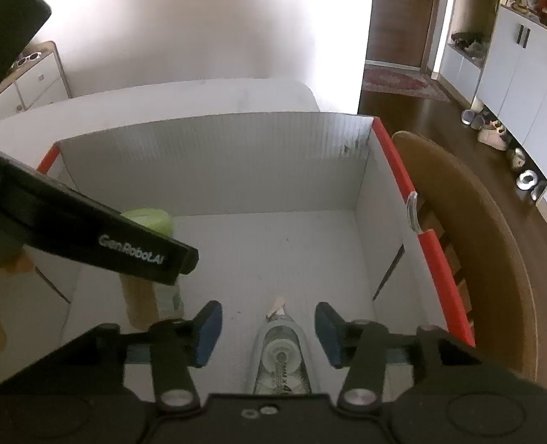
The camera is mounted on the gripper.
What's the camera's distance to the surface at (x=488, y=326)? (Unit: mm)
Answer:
Its depth is about 234 mm.
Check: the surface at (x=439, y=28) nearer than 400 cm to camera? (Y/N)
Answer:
Y
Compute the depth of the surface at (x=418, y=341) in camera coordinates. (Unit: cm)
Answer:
It's about 7.9 cm away.
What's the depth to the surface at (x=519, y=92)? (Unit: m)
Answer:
1.375 m, roughly.
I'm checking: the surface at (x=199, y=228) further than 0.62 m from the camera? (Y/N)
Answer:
N
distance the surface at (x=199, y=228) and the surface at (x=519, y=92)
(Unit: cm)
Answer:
The distance is about 212.3 cm.
